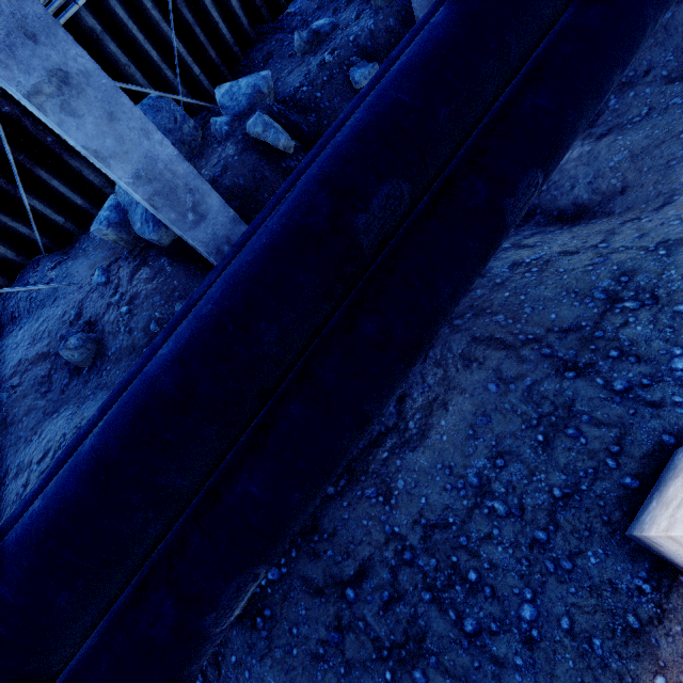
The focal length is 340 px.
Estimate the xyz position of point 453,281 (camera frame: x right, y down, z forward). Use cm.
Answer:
(74, -40, 227)

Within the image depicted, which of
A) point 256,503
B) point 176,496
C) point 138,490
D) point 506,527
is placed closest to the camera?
point 138,490

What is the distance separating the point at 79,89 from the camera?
2805mm

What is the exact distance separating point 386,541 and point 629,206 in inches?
173

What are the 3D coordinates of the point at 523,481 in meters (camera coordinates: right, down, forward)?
(1.29, 1.00, 2.42)

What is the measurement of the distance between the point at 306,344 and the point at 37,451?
470 cm

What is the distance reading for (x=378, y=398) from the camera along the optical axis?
2201 millimetres

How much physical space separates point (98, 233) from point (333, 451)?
5.04m

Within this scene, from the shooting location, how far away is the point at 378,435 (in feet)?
10.3

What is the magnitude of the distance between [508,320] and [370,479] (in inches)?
74.0

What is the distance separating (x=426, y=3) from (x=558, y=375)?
5.86 m

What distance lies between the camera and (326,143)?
3.39 m

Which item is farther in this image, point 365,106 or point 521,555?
point 521,555

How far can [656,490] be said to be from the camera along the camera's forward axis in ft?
6.47

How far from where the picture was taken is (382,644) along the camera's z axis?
2.37 meters

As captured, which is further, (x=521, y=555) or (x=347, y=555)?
(x=347, y=555)

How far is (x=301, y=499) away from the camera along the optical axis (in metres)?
2.10

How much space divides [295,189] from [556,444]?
2.47m

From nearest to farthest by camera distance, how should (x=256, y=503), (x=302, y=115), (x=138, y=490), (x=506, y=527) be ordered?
(x=138, y=490) < (x=256, y=503) < (x=506, y=527) < (x=302, y=115)

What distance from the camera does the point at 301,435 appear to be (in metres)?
2.07

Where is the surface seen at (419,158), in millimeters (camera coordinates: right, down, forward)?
(466, -1087, 2027)

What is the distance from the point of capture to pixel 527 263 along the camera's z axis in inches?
143

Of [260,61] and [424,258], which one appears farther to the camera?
[260,61]
